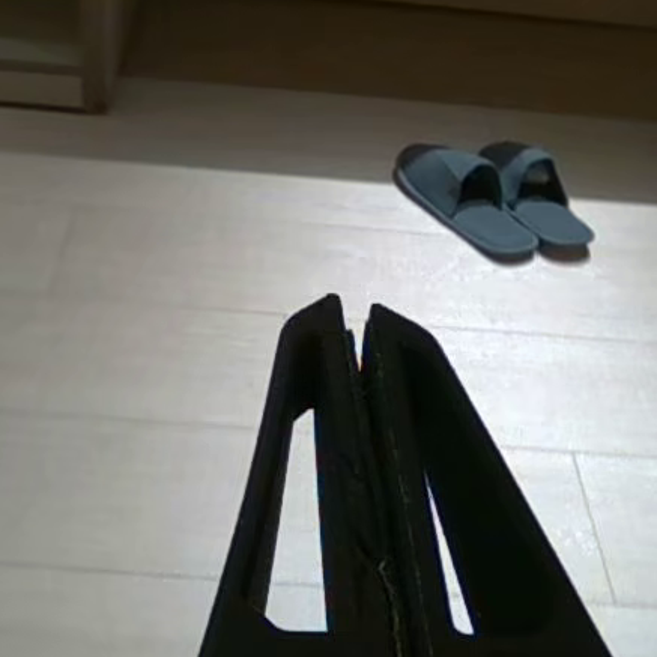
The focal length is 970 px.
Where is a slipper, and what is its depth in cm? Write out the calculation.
Position in the image: (447, 179)
Endpoints: (449, 224), (494, 167)
Apparent size = sqrt((494 - 449)^2 + (224 - 167)^2) = 73 px
Physical size ≈ 10.1 cm
Depth = focal length * physical size / apparent size = 970 * 10.1 / 73 = 134.2 cm
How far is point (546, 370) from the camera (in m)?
1.150
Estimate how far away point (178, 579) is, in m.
0.880
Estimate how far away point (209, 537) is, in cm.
90.5
